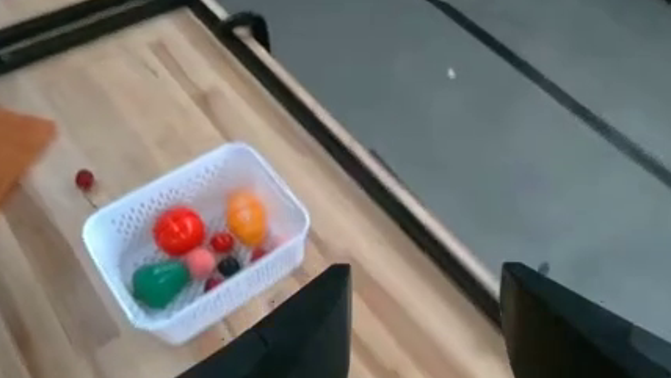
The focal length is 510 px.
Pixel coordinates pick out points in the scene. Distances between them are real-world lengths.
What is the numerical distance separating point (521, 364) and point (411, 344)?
0.483m

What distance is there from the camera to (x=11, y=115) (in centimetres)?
70.7

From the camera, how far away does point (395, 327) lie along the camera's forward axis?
1.834 ft

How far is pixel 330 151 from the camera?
0.696m

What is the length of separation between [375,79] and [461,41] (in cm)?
46.8

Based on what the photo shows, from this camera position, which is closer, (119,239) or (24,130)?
(119,239)

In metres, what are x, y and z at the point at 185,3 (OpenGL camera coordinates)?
(-0.243, 0.304, -0.867)

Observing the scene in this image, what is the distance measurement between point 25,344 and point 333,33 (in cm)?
185.8

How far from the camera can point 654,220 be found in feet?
5.562

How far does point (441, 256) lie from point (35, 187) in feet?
1.648

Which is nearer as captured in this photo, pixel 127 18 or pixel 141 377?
pixel 141 377

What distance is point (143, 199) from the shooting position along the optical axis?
1.851 ft

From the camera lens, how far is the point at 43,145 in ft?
2.263

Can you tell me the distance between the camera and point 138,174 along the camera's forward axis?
671 mm

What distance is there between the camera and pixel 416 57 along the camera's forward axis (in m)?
2.123

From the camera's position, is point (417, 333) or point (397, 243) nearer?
point (417, 333)

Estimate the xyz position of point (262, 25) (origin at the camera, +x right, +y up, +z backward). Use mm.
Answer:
(-112, 257, -822)

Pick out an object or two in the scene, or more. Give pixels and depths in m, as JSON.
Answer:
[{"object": "red ball", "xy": [179, 229], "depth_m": 0.573}]
